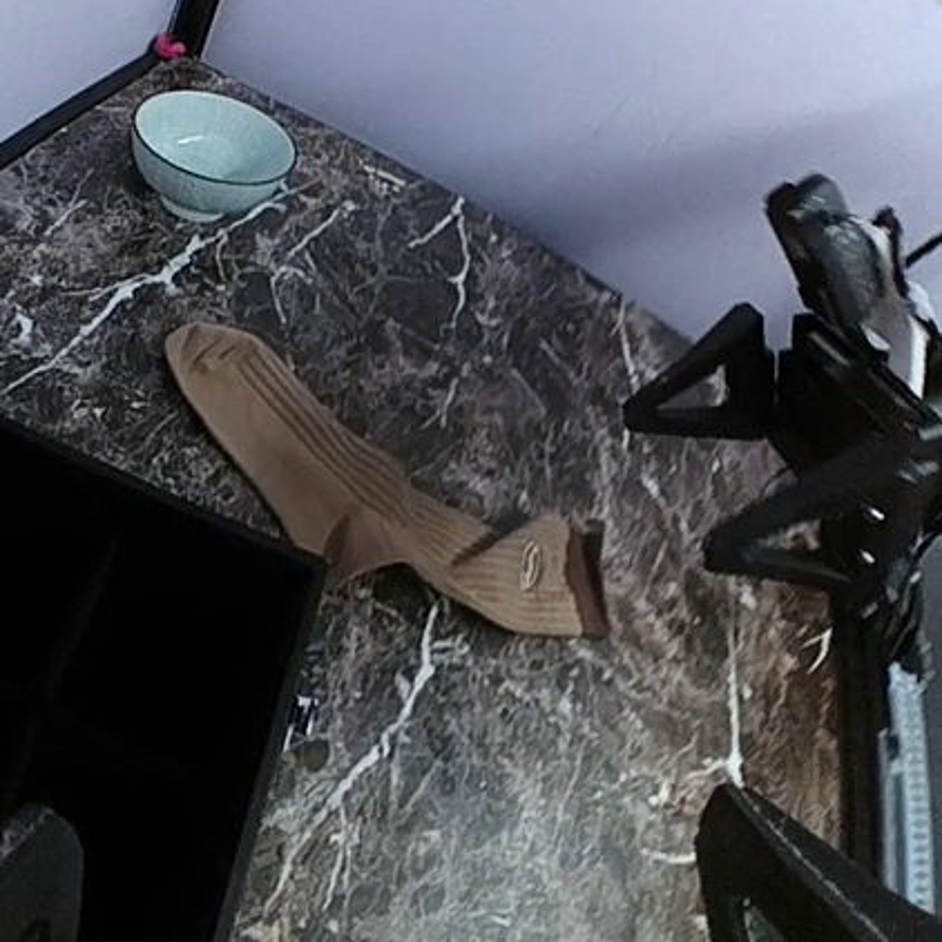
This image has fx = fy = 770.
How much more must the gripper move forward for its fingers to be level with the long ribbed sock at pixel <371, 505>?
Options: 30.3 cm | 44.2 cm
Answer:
30.3 cm
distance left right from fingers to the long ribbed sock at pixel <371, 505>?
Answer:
left 0.6 cm
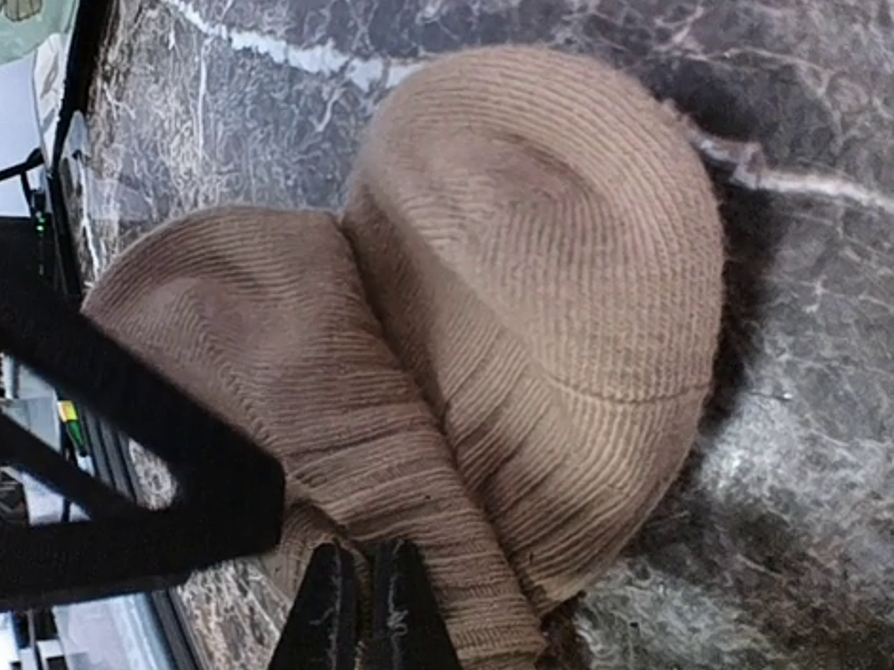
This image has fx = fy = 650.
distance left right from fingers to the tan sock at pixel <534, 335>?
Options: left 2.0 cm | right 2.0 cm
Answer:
right 2.0 cm
